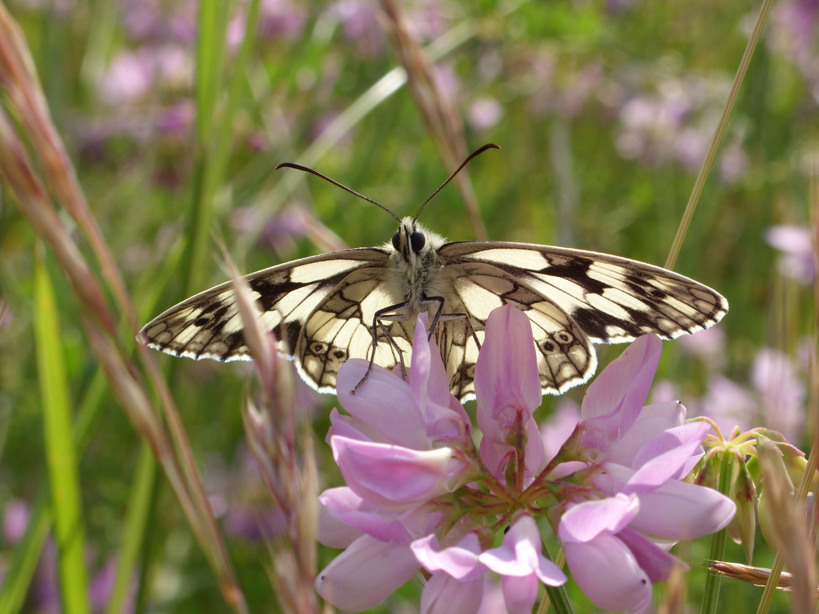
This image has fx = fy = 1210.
Figure out the length of the butterfly located at (453, 299). Round it. Reply in plain English.
Answer: close to 2 inches
How far away does the butterfly located at (453, 299) sit from the point where this was shot? Round it. Reply in plain English.
Answer: The camera is 5 inches from the butterfly located at (453, 299).
